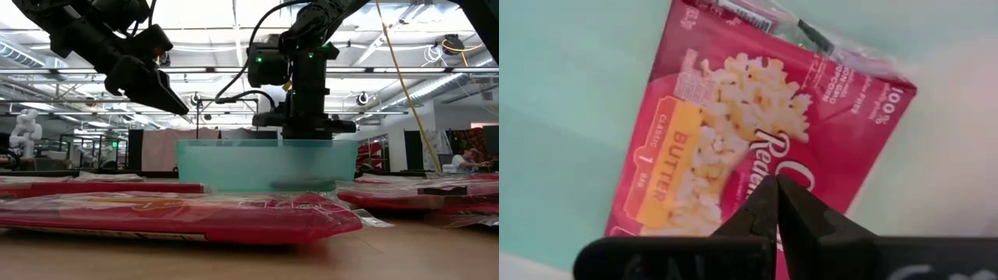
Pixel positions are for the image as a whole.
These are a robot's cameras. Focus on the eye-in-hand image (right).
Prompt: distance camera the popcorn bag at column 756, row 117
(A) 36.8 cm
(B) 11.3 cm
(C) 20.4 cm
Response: B

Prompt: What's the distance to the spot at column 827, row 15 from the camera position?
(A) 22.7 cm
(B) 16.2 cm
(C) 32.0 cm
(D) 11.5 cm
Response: D

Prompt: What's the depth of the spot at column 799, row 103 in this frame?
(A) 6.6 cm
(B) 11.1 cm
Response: B

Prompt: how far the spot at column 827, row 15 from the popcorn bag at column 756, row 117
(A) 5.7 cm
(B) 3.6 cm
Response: A

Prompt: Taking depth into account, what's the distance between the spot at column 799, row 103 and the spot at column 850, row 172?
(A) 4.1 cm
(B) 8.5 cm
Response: A

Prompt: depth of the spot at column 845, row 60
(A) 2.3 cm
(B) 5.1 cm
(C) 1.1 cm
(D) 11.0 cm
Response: D

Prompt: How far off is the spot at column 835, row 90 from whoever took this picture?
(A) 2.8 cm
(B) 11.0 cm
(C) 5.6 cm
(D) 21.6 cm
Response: B

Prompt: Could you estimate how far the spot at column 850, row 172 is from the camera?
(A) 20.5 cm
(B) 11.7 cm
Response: B

